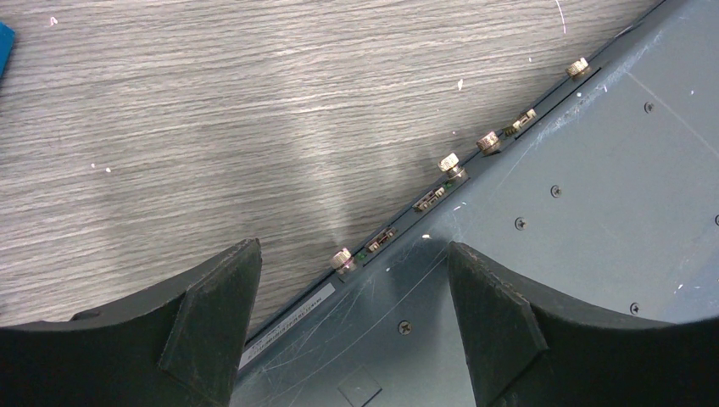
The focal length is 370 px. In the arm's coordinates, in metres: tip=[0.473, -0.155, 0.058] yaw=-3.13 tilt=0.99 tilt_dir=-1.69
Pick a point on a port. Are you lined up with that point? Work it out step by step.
Port: pixel (432, 195)
Where the gripper would land if it went straight down: (340, 249)
Gap right in the image ≈ 0.041 m
Gap up in the image ≈ 0.026 m
Image right, in the arm's axes = (cos(yaw), sin(yaw)) = (cos(-3.13), sin(-3.13)) = (-1.000, -0.012)
Image up, in the arm's axes = (-sin(yaw), cos(yaw)) = (0.012, -1.000)
Move = gap right × image right + gap up × image up = 0.041 × (-1.000, -0.012) + 0.026 × (0.012, -1.000) = (-0.041, -0.026) m
Goal = tip + move = (0.473, -0.155) + (-0.041, -0.026) = (0.432, -0.181) m
Length of the move = √((-0.041)² + (-0.026)²) = 0.049 m
Lined up (within 0.02 m)? 0.049 ≥ 0.02, so no
